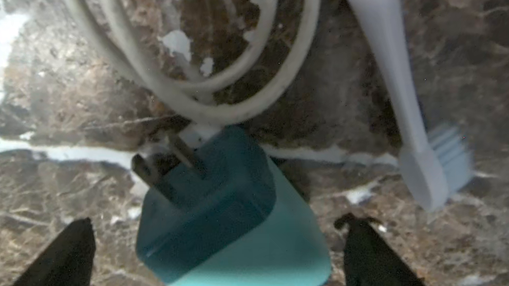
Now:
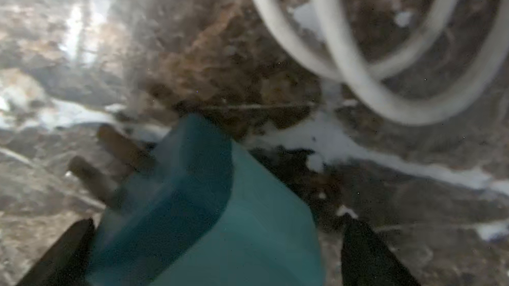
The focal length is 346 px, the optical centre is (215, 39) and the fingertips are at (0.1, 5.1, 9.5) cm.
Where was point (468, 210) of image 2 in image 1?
[336, 181]
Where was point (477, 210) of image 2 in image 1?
[343, 180]
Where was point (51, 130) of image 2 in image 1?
out of view
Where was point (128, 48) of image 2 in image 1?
[30, 84]
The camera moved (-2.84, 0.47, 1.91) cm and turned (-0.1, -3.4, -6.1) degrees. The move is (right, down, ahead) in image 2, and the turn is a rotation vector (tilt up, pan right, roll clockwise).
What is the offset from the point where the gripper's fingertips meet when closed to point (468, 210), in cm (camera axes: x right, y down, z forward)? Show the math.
Match in image 1: (336, 181)
Lens distortion: small
With the camera's turn undone = (336, 181) rotated by (0.1, 3.4, 6.1) degrees = (343, 197)
Shift in x = 343 - 468 = -125 px
Pixels from centre = 343 - 215 = 128 px
Depth = (focal length * move right - pixels from centre * move ahead) / shift = (346 * (-2.84) - 128 * 1.91) / (-125) = (-982.64 - 244.48) / (-125) = -1227.12 / (-125) = 9.8 cm
Right of the camera ~ 7.2 cm
Down from the camera ~ 4.5 cm
Offset = (right, down, depth) - fingertips = (7.2, 4.5, 9.8) - (0.1, 5.1, 9.5) = (7.1, -0.6, 0.3) cm
Would the fingertips close on that exact spot? no
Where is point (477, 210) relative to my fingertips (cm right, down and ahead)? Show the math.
Match in image 1: (343, 180)
Lens distortion: small
With the camera's turn undone = (343, 180) rotated by (0.1, 3.4, 6.1) degrees = (351, 197)
Shift in x = 351 - 477 = -126 px
Pixels from centre = 351 - 215 = 136 px
Depth = (focal length * move right - pixels from centre * move ahead) / shift = (346 * (-2.84) - 136 * 1.91) / (-126) = (-982.64 - 259.76) / (-126) = -1242.4 / (-126) = 9.9 cm
Right of the camera ~ 7.5 cm
Down from the camera ~ 4.5 cm
Offset = (right, down, depth) - fingertips = (7.5, 4.5, 9.9) - (0.1, 5.1, 9.5) = (7.4, -0.6, 0.4) cm
Would the fingertips close on that exact spot? no
